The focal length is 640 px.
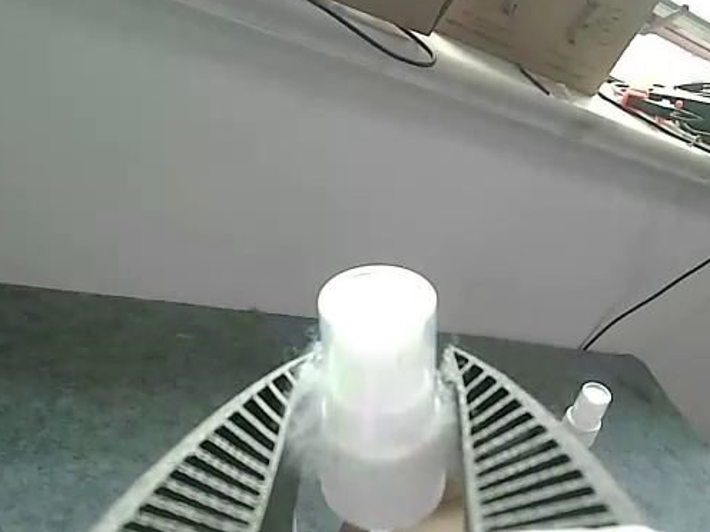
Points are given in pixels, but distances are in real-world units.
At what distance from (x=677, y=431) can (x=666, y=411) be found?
0.03 metres

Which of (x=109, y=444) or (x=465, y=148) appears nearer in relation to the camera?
(x=109, y=444)

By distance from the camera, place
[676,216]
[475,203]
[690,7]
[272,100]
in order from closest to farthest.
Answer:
[272,100], [475,203], [676,216], [690,7]

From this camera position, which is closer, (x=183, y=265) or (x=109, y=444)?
(x=109, y=444)

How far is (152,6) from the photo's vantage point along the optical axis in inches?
15.92

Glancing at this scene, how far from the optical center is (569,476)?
9.0cm

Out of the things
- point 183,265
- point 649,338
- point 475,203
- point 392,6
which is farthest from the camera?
point 649,338

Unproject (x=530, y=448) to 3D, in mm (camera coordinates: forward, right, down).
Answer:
(96, 26, 27)

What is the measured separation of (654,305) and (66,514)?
2.146ft

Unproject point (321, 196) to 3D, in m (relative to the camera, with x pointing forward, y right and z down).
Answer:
(0.526, -0.027, -0.056)

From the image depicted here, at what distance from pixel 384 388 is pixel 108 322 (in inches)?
17.45

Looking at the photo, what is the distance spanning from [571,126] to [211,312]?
34.4 cm

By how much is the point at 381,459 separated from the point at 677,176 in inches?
24.70

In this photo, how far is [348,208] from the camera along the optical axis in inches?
21.32

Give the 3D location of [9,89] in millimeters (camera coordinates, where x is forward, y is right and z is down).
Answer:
(410, -214, -109)

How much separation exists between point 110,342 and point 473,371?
16.54 inches

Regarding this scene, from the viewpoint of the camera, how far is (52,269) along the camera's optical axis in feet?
1.62

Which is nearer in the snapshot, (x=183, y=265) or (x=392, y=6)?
(x=392, y=6)

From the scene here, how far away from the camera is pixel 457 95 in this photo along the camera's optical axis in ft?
1.61

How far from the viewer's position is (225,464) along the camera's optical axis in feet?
0.32

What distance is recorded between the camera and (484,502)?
0.09 meters

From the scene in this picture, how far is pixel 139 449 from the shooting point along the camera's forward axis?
0.41 metres

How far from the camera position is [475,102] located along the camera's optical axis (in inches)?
19.72
